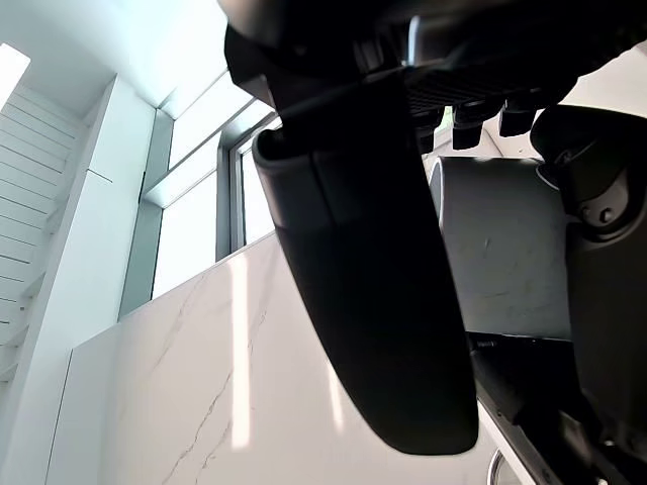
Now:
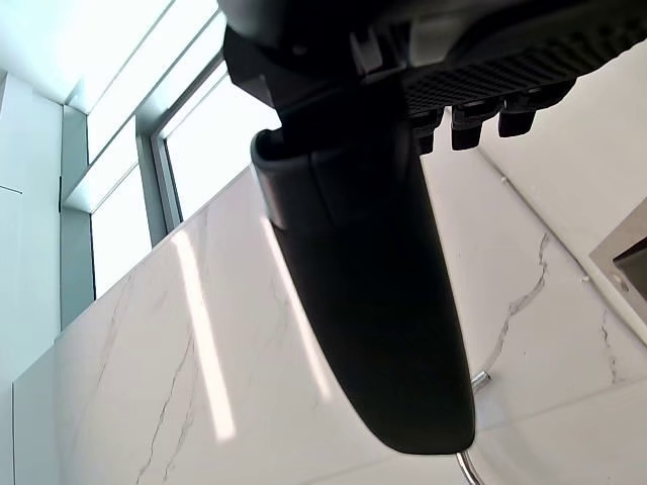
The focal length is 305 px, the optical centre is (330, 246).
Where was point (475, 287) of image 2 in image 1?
hidden
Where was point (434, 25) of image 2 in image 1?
on the gripper
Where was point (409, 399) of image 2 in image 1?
on the gripper
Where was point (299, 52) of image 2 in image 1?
on the gripper
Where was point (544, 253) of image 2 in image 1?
hidden
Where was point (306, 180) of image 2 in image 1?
on the gripper
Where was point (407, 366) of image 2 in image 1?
on the gripper
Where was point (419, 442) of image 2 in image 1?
on the gripper
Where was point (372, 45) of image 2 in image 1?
on the gripper
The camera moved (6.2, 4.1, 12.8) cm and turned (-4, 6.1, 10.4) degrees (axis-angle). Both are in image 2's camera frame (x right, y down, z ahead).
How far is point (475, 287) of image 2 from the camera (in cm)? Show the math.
Match in image 1: hidden, so can't triangulate
Depth by eye ≈ 46.2 cm
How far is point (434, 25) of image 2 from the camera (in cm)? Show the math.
Match in image 1: it moves with the camera, so can't triangulate
Depth by eye ≈ 4.5 cm
